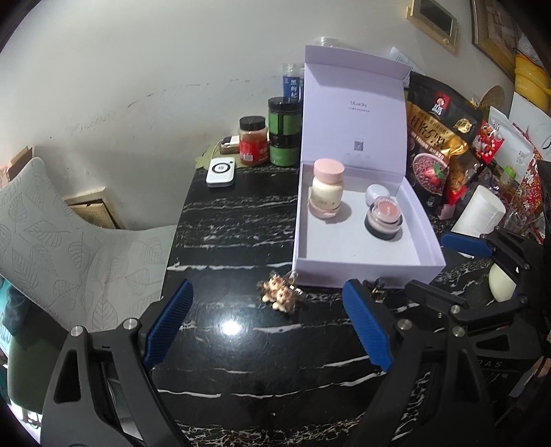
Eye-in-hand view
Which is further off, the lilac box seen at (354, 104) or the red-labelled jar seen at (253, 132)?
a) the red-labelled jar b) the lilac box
a) the red-labelled jar
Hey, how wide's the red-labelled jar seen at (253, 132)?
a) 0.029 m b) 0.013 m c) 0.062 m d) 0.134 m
c) 0.062 m
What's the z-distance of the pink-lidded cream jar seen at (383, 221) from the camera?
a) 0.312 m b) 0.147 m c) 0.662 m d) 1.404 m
a) 0.312 m
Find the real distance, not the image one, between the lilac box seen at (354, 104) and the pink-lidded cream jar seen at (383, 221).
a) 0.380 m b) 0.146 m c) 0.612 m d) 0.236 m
d) 0.236 m
